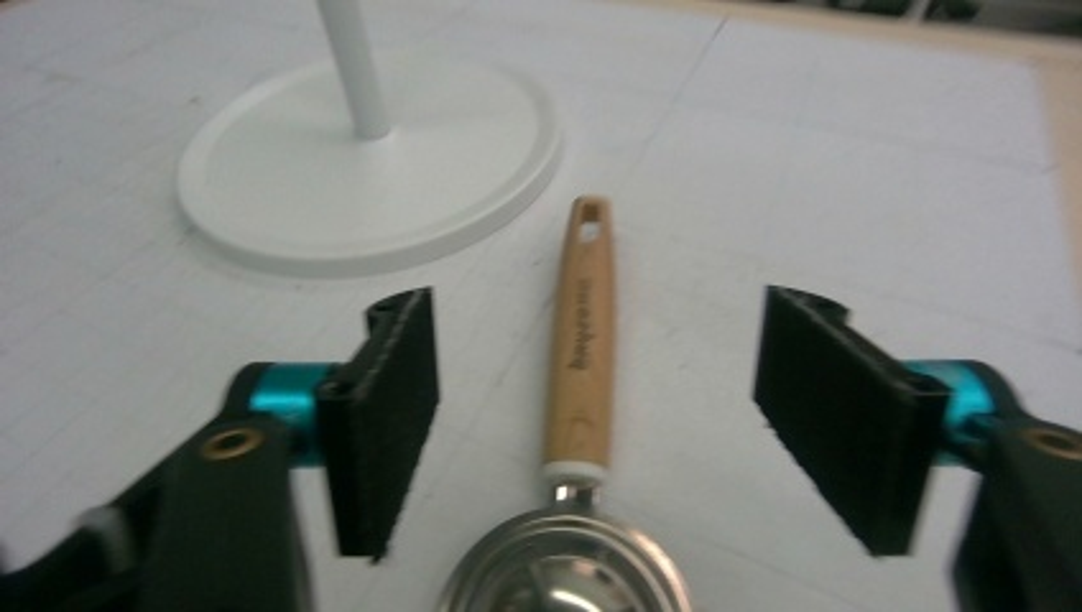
What gripper opening do I need for the handle? Give it in inches. Digits only.
=> 0.8
